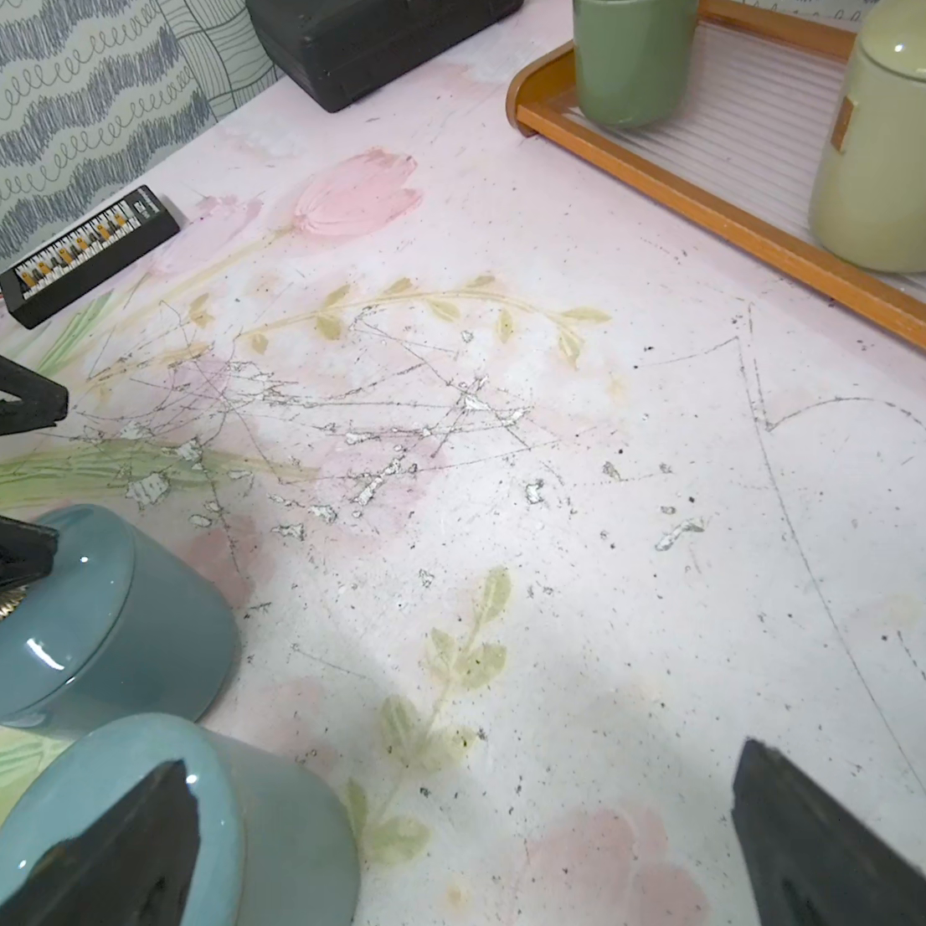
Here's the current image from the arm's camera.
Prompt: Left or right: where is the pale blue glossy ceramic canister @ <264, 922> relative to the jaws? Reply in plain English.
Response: Measured against the claw, the pale blue glossy ceramic canister @ <264, 922> lies left.

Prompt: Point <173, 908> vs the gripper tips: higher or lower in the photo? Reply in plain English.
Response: In the photo, point <173, 908> appears lower than the gripper tips.

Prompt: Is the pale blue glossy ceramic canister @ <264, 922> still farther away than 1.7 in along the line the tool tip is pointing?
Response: No

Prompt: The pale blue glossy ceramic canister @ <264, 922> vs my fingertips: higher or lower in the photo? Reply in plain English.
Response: The pale blue glossy ceramic canister @ <264, 922> is lower in the photo.

